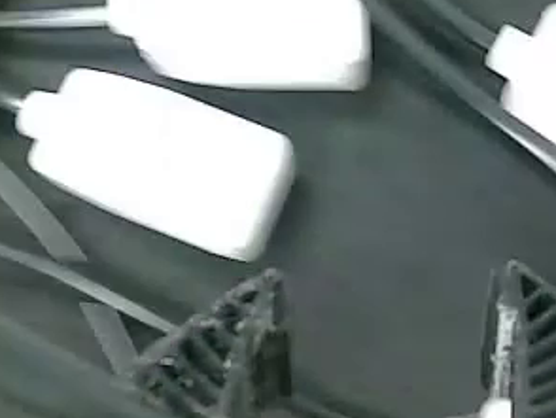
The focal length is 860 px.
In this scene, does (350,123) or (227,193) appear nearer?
(227,193)

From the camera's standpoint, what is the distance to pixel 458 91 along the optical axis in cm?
21.0

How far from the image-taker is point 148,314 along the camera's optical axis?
212 mm

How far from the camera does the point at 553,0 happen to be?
0.213 m

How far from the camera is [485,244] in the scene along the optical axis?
20.3 centimetres

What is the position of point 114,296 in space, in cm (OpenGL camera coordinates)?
(-3.9, -2.1, -21.5)

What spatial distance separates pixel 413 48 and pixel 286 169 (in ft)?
0.151

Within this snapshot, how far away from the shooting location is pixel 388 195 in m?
0.209

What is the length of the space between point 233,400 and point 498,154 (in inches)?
4.81

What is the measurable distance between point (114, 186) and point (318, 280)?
53 mm

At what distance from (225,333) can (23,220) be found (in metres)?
0.120

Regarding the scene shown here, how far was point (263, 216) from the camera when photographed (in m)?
0.200

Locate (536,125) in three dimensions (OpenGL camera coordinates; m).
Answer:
(0.061, 0.020, -0.199)

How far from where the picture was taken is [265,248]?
211mm

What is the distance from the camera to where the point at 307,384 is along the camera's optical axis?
20.3 centimetres

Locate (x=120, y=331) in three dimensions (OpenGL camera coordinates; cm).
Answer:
(-3.8, -2.9, -21.3)

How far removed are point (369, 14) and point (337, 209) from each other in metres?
0.051

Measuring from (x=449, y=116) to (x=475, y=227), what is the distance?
2.9 centimetres

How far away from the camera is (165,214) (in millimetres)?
198
